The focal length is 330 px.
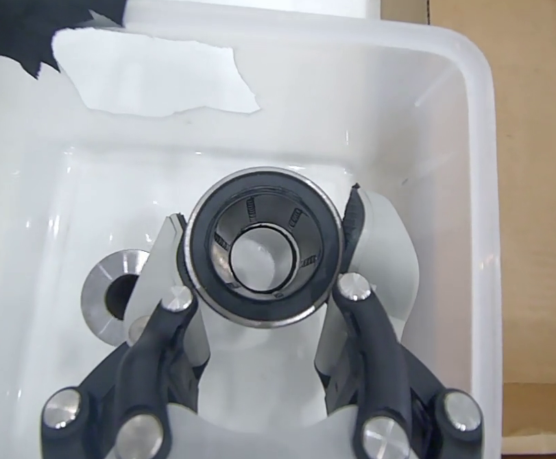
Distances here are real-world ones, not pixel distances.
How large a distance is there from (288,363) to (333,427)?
123 mm

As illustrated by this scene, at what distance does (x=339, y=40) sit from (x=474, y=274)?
0.082 m

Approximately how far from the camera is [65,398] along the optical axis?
70 mm

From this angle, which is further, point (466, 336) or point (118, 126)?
point (118, 126)

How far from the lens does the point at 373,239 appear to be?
10.1cm

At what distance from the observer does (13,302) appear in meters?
0.174

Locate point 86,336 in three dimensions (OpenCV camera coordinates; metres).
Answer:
(-0.103, 0.058, 0.176)

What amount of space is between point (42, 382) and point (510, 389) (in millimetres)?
248

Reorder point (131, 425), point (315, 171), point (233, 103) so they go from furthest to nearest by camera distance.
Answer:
point (315, 171) > point (233, 103) > point (131, 425)

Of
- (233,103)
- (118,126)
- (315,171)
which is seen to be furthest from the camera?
(315,171)

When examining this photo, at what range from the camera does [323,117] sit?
14.8 cm

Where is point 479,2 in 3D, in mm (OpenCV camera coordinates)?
(142, -159, 214)

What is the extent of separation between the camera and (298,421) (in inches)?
6.90

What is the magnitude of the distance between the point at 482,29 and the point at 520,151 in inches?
3.52

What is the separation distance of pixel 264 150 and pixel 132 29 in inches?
3.79

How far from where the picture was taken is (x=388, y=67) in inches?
4.32

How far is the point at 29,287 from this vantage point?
0.578 ft

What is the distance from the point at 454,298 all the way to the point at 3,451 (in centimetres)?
22.9

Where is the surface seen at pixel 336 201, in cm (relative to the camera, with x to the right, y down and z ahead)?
(3.3, -1.6, 19.1)

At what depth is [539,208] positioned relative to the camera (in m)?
0.195

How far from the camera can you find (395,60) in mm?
106

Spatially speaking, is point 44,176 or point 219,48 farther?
point 44,176
